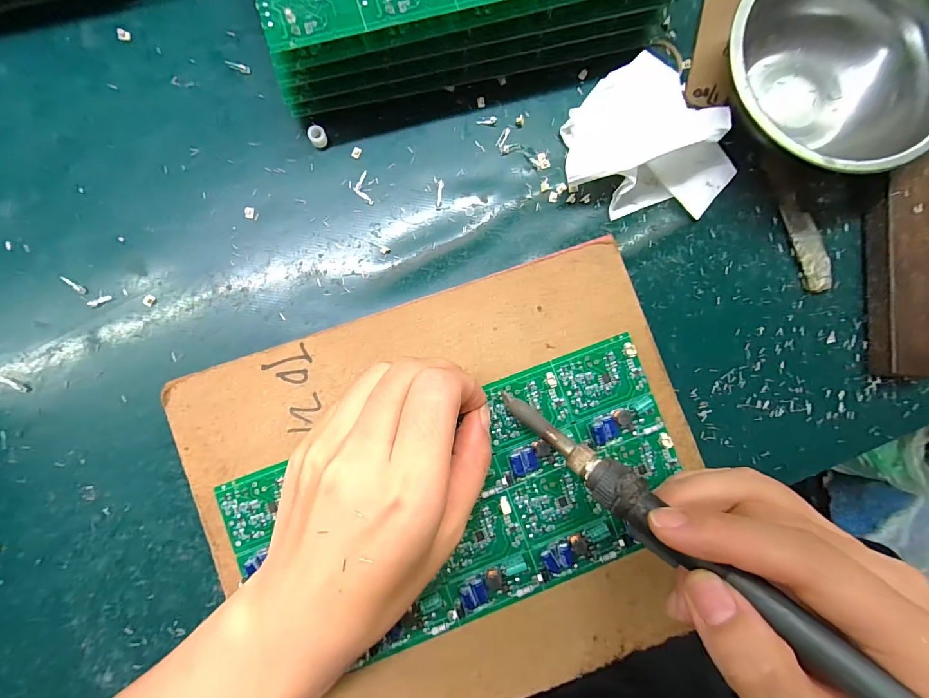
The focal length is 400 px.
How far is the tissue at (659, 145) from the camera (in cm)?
23.0
